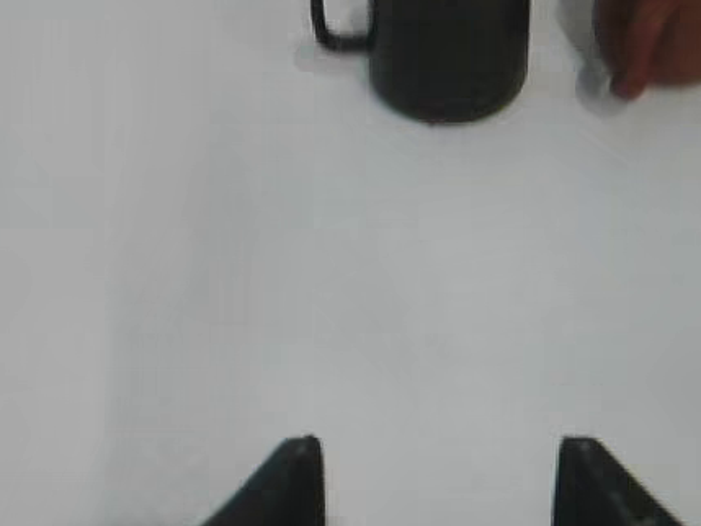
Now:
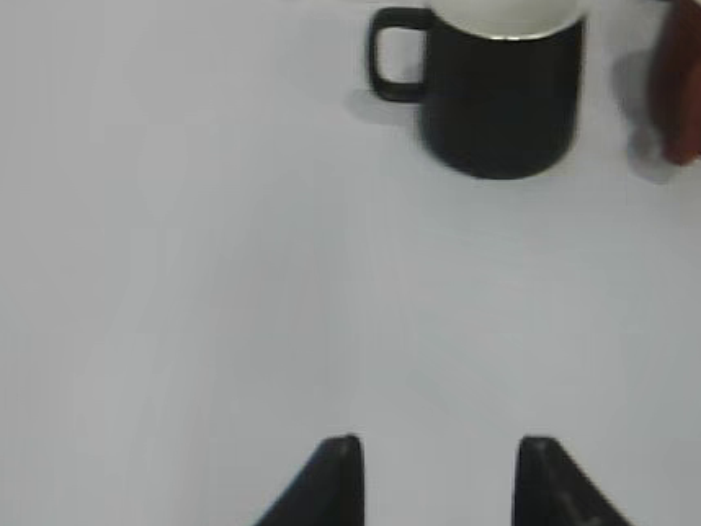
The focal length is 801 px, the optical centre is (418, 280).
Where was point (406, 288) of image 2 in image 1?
[371, 247]
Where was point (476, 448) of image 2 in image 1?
[449, 399]
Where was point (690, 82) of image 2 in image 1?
[636, 19]
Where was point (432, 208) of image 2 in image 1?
[390, 162]
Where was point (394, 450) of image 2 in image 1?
[372, 408]
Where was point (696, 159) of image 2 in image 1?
[645, 92]
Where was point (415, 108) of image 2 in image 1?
[364, 59]
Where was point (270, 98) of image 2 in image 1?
[218, 57]
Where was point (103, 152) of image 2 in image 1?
[54, 127]
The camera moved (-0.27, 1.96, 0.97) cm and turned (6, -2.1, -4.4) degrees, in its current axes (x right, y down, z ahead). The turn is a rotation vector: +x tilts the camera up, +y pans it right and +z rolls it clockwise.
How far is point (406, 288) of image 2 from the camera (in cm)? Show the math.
Same point in image 1: (371, 247)
Lens distortion: small
Corrected for the turn = (371, 247) rotated by (-6, 2.1, 4.4) degrees = (400, 328)
Parallax in y = 328 - 288 = 40 px
Pixels from centre = 328 - 280 = 48 px
Depth = (focal length * move down - pixels from centre * move ahead) / parallax = (801 * 1.96 - 48 * 0.97) / 40 = (1569.96 - 46.56) / 40 = 1523.4 / 40 = 38.1 cm
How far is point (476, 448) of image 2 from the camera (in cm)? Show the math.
Same point in image 1: (449, 399)
Lens distortion: small
Corrected for the turn = (449, 399) rotated by (-6, 2.1, 4.4) degrees = (467, 490)
Parallax in y = 490 - 448 = 42 px
Pixels from centre = 490 - 280 = 210 px
Depth = (focal length * move down - pixels from centre * move ahead) / parallax = (801 * 1.96 - 210 * 0.97) / 42 = (1569.96 - 203.7) / 42 = 1366.26 / 42 = 32.5 cm
